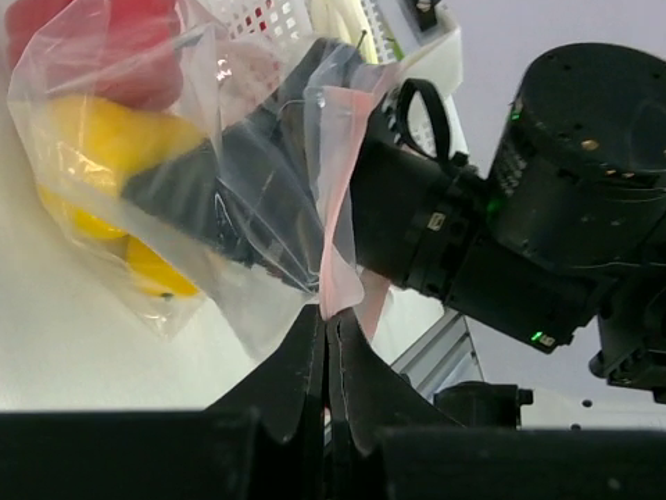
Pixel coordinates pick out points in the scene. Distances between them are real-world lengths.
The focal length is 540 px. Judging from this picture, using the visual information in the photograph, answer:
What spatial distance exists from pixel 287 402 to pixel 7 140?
0.912 feet

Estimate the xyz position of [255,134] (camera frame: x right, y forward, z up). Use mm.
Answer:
(-29, 205, 44)

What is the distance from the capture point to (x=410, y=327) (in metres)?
0.632

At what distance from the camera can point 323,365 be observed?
101 millimetres

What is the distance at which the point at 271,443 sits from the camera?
0.041 metres

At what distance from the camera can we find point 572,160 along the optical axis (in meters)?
0.156

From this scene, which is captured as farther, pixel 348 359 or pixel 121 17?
pixel 121 17

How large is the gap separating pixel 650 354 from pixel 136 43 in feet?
0.867

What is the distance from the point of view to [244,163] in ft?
0.683

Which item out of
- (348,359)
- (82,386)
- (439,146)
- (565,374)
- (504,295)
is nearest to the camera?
(348,359)

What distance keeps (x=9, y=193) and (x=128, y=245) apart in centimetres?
6.6

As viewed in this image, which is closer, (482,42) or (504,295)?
(504,295)

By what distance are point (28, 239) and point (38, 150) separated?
0.050m

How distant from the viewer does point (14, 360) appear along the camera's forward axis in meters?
0.268

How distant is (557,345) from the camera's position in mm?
216

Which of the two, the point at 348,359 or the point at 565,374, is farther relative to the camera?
the point at 565,374

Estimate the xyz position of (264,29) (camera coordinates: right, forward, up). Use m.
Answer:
(-0.051, 0.403, 0.164)

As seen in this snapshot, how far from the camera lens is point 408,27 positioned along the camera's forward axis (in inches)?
9.83

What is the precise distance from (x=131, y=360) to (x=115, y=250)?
0.225ft

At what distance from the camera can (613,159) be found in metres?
0.152

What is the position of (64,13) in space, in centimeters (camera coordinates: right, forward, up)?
(-13.1, 26.0, 11.5)

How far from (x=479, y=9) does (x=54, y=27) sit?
54.0 centimetres

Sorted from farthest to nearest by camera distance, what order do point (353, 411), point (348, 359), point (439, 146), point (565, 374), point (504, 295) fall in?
point (565, 374) > point (439, 146) > point (504, 295) > point (348, 359) > point (353, 411)
